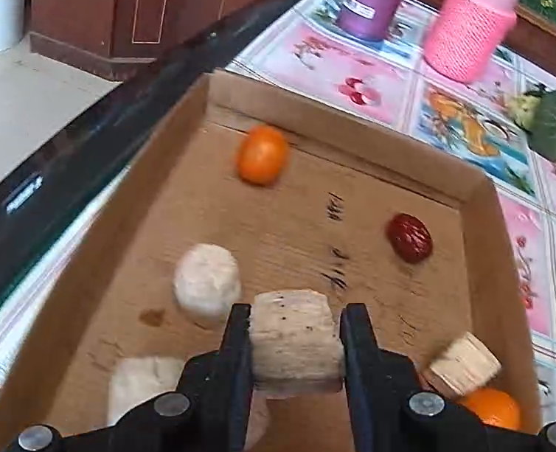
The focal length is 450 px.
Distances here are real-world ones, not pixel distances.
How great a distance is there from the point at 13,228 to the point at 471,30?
0.462 metres

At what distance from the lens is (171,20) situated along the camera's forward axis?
1.457m

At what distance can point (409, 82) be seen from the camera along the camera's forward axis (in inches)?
17.15

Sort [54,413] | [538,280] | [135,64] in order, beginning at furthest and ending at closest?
[135,64], [538,280], [54,413]

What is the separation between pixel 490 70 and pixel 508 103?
11.1 centimetres

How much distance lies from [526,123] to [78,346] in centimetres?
47.1

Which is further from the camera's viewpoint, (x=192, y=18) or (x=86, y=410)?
(x=192, y=18)

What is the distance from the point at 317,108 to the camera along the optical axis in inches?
11.17

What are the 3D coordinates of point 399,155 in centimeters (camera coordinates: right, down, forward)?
(8.1, -4.7, 29.2)

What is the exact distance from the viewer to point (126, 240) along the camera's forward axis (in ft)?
0.704

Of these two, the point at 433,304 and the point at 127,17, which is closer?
the point at 433,304

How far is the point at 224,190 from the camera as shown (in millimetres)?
260

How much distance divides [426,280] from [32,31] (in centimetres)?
179.7

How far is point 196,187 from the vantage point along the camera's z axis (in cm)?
25.7

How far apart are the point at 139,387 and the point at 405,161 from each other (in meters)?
0.224

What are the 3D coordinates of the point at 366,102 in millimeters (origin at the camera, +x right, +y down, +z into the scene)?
(77, -108, 381)

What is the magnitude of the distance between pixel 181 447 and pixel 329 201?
0.711 feet

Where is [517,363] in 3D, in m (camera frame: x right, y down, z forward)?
(0.118, 0.071, 0.197)

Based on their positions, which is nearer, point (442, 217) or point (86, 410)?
point (86, 410)

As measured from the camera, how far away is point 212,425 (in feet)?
0.247

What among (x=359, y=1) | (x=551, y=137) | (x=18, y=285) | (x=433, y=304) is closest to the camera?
(x=18, y=285)

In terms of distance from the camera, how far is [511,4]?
0.402 m

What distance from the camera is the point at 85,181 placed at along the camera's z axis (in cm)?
23.9
